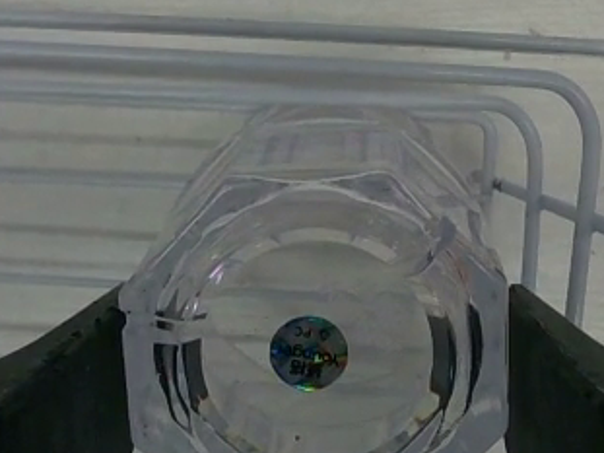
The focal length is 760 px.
How far away from the viewer does pixel <100, 446> sit in cm? Roughly is fine.
12
How much is the distance from pixel <284, 288> to pixel <100, 446> in cm? Roughly is fine.
4
If I'm looking through this camera, how far away is pixel <94, 391> in cm? Roughly is fine.
12
How much distance separates the camera from pixel <395, 218> in cm? Roughly is fine.
14
So how far away from us is pixel <284, 288> in this picture in cm? Roughly is fine.
14
From the camera's point of view, is pixel <267, 366> more than 10 centimeters away? True or false?
True.
Let me know the depth of pixel <278, 288>. I need it in cm. Roughly is fine.
14
For the log: distance between pixel <133, 253> and pixel <278, 288> in cm? Roughly is fine.
11
